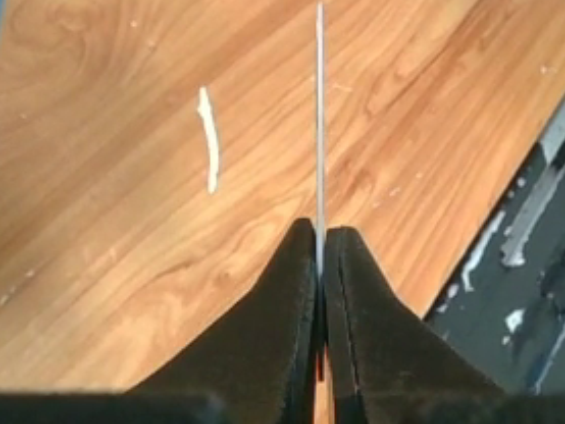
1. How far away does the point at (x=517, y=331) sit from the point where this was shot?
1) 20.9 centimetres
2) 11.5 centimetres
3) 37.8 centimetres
3
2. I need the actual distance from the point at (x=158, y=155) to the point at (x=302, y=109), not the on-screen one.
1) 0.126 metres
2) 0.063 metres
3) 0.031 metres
2
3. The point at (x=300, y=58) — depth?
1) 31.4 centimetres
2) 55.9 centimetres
1
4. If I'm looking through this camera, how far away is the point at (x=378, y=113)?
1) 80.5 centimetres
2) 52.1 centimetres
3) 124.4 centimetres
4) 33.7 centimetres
4
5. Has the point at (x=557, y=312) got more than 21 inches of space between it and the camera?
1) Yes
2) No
2
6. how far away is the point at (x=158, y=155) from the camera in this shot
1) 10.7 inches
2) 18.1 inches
1
